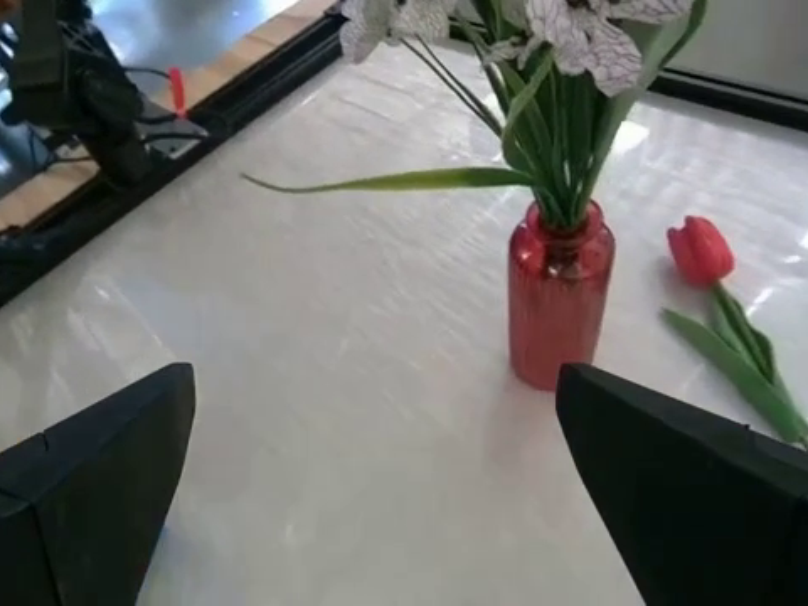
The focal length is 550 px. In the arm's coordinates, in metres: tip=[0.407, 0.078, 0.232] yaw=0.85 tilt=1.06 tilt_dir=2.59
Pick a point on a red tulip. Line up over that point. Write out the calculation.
Red tulip: pixel (701, 251)
Spot straight below the gripper: (486, 603)
Offset right in the picture ≈ 0.167 m
Offset up in the picture ≈ 0.190 m
Picture right, in the arm's axes = (cos(yaw), sin(yaw)) = (cos(0.85), sin(0.85)) = (0.660, 0.751)
Picture up, in the arm's axes = (-sin(yaw), cos(yaw)) = (-0.751, 0.660)
Move = offset right · picture right + offset up · picture up = 0.167 · (0.660, 0.751) + 0.190 · (-0.751, 0.660) = (-0.032, 0.251) m
Goal = tip + move = (0.407, 0.078) + (-0.032, 0.251) = (0.375, 0.329) m
Distance to move = √((-0.032)² + 0.251²) = 0.253 m
Lined up to begin with (within 0.02 m)? 0.253 ≥ 0.02, so no
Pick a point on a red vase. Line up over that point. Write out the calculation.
Red vase: pixel (559, 261)
Spot straight below the gripper: (486, 603)
Offset right in the picture ≈ 0.063 m
Offset up in the picture ≈ 0.124 m
Picture right, in the arm's axes = (cos(yaw), sin(yaw)) = (cos(0.85), sin(0.85)) = (0.660, 0.751)
Picture up, in the arm's axes = (-sin(yaw), cos(yaw)) = (-0.751, 0.660)
Move = offset right · picture right + offset up · picture up = 0.063 · (0.660, 0.751) + 0.124 · (-0.751, 0.660) = (-0.052, 0.129) m
Goal = tip + move = (0.407, 0.078) + (-0.052, 0.129) = (0.355, 0.207) m
Distance to move = √((-0.052)² + 0.129²) = 0.139 m
Lined up to begin with (within 0.02 m)? 0.139 ≥ 0.02, so no
